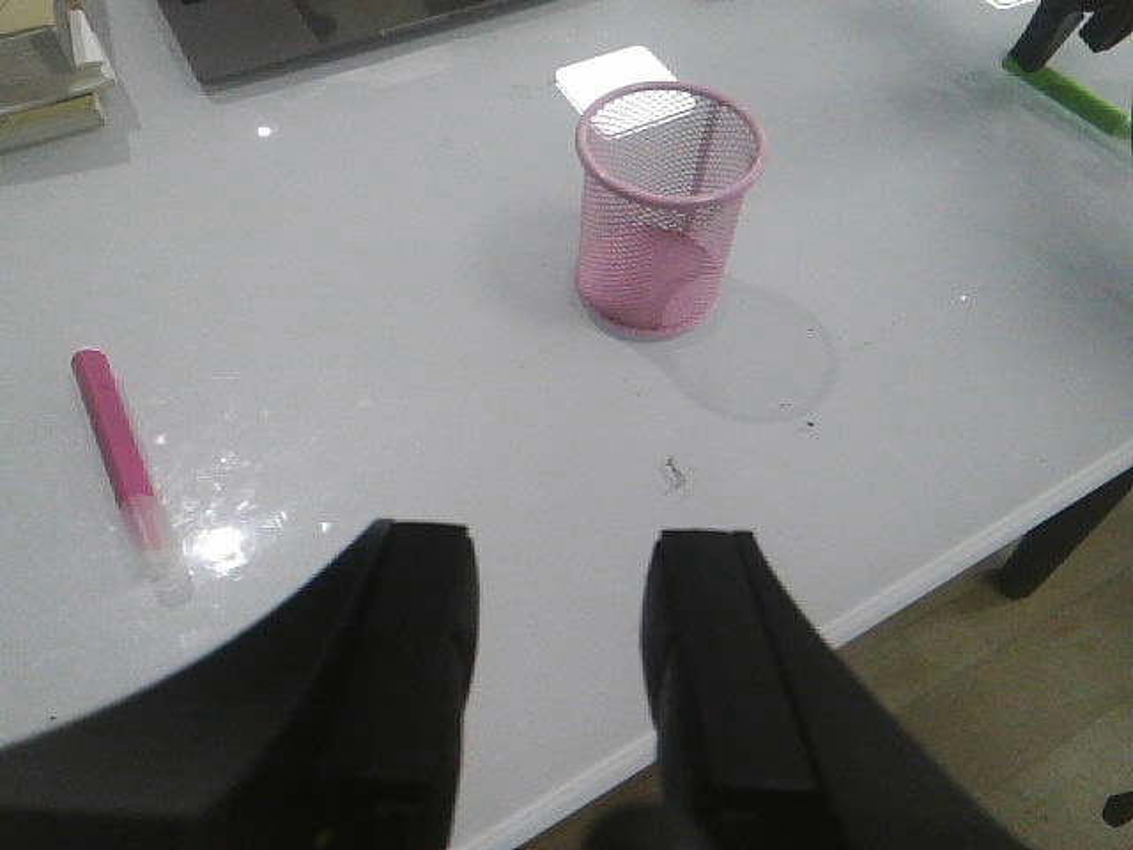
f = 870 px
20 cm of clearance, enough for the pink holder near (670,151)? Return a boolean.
True
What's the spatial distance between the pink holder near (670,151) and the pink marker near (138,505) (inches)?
About 12 in
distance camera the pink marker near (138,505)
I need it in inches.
About 15 in
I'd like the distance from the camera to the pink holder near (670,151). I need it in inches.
About 18 in
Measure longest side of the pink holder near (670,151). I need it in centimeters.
About 13 cm
